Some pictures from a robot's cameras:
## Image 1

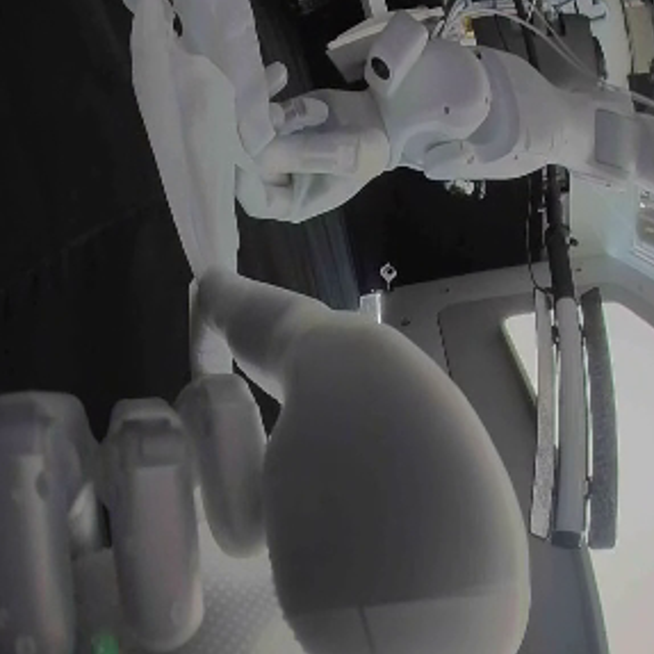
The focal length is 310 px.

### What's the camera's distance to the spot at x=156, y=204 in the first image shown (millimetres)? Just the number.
610

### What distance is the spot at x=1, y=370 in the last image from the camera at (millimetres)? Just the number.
256

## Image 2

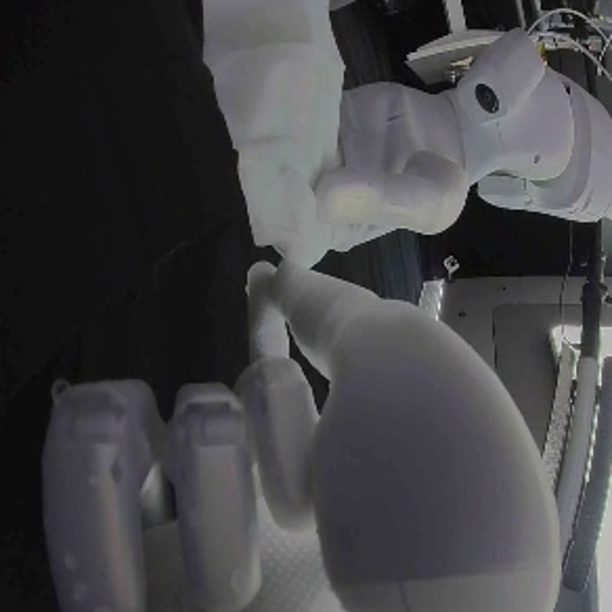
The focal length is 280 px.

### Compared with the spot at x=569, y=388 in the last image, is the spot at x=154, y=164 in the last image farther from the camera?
yes

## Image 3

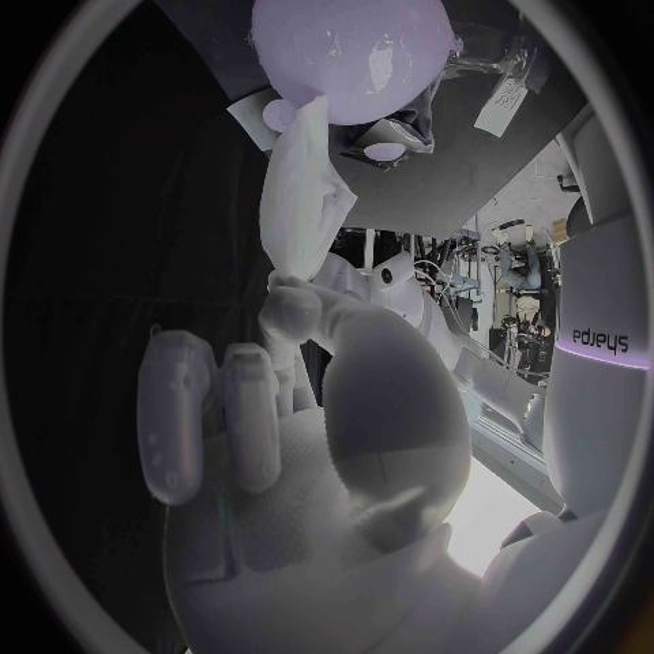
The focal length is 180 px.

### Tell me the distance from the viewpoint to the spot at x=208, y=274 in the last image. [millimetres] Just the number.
603

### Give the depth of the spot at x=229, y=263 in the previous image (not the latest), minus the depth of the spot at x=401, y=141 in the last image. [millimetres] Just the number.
464

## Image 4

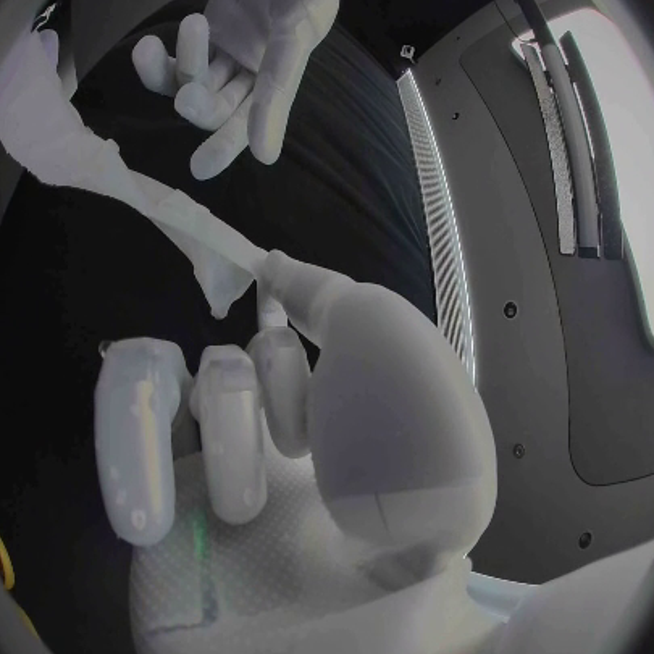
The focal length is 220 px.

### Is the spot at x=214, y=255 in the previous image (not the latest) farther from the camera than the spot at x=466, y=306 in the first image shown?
no

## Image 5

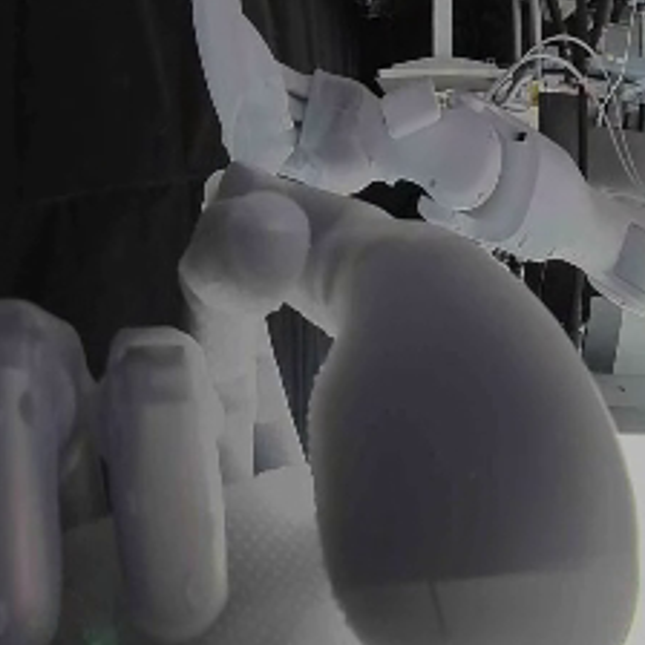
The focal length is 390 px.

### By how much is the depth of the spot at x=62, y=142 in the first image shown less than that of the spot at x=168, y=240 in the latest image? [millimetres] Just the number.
438

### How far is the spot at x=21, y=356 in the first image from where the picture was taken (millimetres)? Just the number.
290

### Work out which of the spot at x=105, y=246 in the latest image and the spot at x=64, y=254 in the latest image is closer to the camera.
spot at x=64, y=254 in the latest image

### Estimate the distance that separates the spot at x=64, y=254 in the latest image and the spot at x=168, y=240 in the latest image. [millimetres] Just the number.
285

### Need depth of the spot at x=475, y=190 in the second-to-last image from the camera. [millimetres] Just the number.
1219

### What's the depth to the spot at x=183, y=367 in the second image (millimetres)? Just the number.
574

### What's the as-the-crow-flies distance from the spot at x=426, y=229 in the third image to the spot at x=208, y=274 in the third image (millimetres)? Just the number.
829

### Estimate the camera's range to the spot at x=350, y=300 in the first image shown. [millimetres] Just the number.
2515

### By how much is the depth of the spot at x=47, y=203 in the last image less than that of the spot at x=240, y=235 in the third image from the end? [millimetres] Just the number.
253

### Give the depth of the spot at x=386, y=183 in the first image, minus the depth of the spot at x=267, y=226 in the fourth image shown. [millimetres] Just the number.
2009

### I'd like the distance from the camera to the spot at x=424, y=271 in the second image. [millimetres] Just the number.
2849

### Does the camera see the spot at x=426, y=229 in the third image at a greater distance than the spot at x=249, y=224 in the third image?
no

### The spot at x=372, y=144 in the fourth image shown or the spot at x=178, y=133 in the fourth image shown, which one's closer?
spot at x=178, y=133 in the fourth image shown

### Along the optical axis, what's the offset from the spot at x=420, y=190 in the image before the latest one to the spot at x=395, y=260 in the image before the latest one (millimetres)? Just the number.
-435

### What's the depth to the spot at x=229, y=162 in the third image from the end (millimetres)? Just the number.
580

